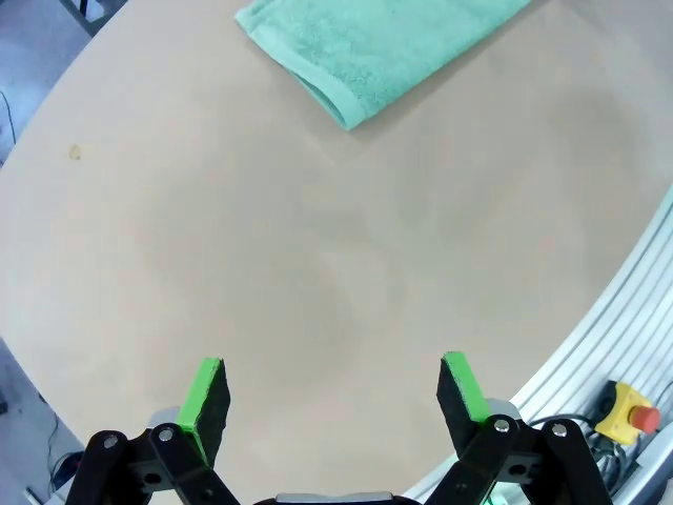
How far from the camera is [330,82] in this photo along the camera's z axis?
0.317 meters

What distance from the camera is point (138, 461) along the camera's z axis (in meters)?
0.088

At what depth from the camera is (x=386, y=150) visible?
1.047 ft

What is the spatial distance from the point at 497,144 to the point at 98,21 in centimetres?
151.8

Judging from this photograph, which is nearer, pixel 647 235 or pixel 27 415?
pixel 647 235

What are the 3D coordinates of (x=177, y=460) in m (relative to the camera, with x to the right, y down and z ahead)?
(-0.042, 0.053, 0.085)

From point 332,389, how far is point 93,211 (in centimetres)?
29.2

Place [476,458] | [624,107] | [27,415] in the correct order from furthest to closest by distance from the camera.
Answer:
[27,415] > [624,107] > [476,458]

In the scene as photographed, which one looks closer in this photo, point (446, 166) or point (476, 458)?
point (476, 458)

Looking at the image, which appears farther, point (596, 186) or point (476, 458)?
point (596, 186)

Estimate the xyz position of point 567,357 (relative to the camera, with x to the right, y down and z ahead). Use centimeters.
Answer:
(32.7, 13.9, 45.7)

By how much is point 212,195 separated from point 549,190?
31.0cm

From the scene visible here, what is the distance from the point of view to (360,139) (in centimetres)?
32.0

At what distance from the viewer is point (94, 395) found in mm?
338

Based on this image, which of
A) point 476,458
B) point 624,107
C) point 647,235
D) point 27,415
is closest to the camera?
point 476,458

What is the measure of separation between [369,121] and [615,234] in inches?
10.75

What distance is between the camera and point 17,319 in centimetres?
33.8

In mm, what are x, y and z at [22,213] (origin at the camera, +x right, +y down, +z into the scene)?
(-359, -52, 331)

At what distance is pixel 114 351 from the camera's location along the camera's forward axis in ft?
1.098

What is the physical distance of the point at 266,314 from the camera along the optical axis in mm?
328

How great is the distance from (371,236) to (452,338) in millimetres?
116

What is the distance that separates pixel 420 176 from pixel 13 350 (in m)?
0.507

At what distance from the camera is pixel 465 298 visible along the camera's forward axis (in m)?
0.323
